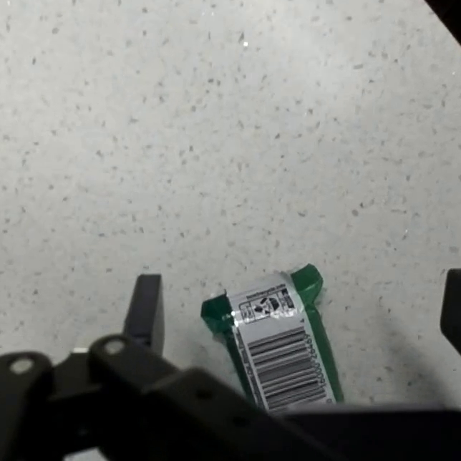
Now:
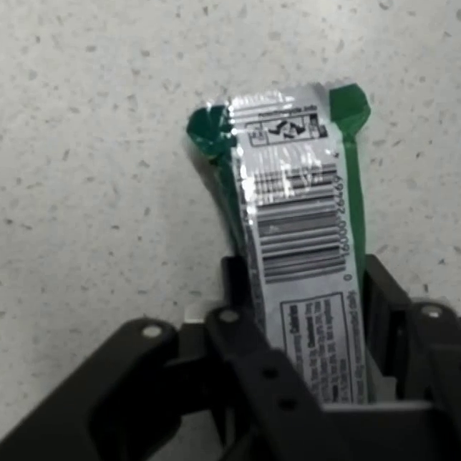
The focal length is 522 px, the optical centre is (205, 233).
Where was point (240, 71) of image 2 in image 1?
[212, 270]
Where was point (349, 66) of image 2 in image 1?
[287, 256]
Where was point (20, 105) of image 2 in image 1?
[66, 313]
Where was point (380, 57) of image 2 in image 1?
[306, 247]
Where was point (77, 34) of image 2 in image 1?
[98, 262]
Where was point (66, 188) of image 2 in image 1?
hidden
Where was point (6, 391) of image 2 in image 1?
out of view
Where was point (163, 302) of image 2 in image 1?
hidden
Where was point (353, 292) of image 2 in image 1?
hidden
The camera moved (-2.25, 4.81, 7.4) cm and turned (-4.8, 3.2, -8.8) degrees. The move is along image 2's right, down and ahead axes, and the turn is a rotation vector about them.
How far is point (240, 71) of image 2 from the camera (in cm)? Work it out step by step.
Same point in image 1: (212, 270)
Lens distortion: small
Without the rotation = (212, 270) rotated by (4.8, -3.2, 8.8) degrees = (181, 225)
Parallax in y = 225 - 71 = 154 px
Pixels from centre = 225 - 233 = -8 px
Depth = (focal length × move down - pixels from centre × move ahead) / parallax = (522 × 4.81 - (-8) × 7.4) / 154 = (2510.82 - (-59.2)) / 154 = 2570.02 / 154 = 16.7 cm
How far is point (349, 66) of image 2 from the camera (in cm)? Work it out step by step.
Same point in image 1: (287, 256)
Lens distortion: small
Without the rotation = (287, 256) rotated by (4.8, -3.2, 8.8) degrees = (256, 222)
Parallax in y = 222 - 66 = 156 px
Pixels from centre = 222 - 233 = -11 px
Depth = (focal length × move down - pixels from centre × move ahead) / parallax = (522 × 4.81 - (-11) × 7.4) / 156 = (2510.82 - (-81.4)) / 156 = 2592.22 / 156 = 16.6 cm
